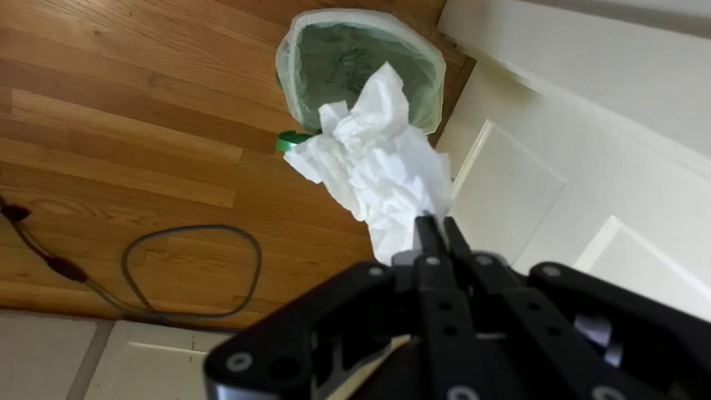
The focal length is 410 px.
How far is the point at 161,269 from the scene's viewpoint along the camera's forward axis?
108.5 centimetres

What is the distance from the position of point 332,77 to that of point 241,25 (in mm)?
203

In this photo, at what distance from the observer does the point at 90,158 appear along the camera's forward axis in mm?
895

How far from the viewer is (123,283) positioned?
1.083 m

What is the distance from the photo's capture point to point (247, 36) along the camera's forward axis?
81.9 centimetres

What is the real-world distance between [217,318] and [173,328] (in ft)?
0.399

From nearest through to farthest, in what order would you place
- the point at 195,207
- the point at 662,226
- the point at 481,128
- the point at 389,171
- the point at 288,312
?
the point at 288,312 < the point at 389,171 < the point at 662,226 < the point at 481,128 < the point at 195,207

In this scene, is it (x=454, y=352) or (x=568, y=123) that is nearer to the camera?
(x=454, y=352)

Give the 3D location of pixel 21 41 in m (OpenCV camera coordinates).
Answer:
(-0.623, -0.295, 0.755)

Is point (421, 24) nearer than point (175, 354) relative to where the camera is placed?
Yes

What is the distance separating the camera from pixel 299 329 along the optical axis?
95 millimetres

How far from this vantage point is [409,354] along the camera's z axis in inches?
3.53

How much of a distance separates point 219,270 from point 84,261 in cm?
32.2

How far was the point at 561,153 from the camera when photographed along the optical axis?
2.103 feet

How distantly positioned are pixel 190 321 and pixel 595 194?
1.093m

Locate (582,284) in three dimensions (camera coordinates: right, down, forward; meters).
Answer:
(0.062, 0.023, 0.113)

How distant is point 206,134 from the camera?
90.8 cm

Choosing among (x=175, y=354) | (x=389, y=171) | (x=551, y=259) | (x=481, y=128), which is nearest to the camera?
(x=389, y=171)

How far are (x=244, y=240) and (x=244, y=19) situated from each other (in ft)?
1.799

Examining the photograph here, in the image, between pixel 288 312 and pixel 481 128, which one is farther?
pixel 481 128

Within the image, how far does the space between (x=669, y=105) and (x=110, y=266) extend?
1171mm

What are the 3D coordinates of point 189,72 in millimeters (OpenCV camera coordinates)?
(-346, -264, 835)

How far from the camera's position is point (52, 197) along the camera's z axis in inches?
36.46
